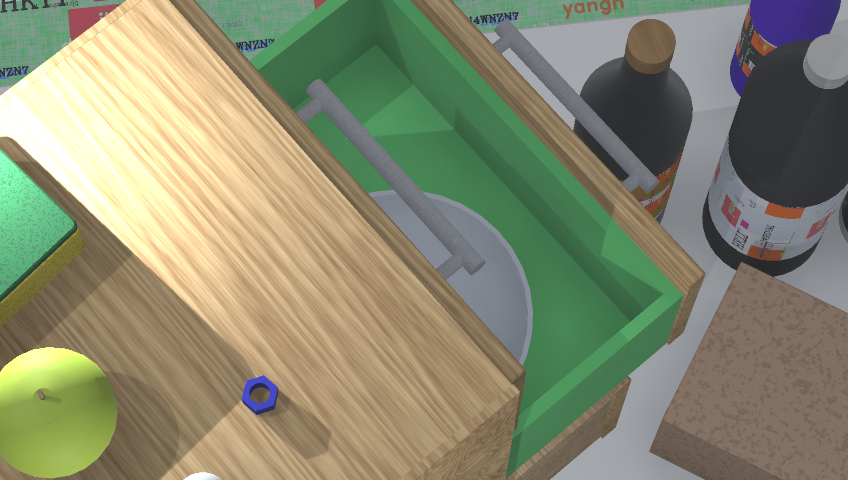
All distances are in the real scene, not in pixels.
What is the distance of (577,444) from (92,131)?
44.7 centimetres

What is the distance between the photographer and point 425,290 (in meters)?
1.227

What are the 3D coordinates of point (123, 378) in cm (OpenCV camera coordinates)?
(-14.8, 6.8, 121.2)

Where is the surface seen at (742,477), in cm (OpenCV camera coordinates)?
(21.8, 16.3, 168.1)

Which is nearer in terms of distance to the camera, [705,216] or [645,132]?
[645,132]

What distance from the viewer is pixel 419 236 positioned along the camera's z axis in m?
1.489

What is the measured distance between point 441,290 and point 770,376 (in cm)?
48.5

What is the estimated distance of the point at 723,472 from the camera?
1693 mm

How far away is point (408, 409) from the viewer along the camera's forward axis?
3.962 feet

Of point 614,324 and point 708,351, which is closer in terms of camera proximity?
point 614,324

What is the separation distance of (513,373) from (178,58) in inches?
9.38

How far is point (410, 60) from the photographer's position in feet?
4.943

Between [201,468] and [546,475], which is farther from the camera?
[546,475]

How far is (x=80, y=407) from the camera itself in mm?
1152

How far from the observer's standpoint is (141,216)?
48.76 inches

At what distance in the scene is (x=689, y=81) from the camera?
6.002ft
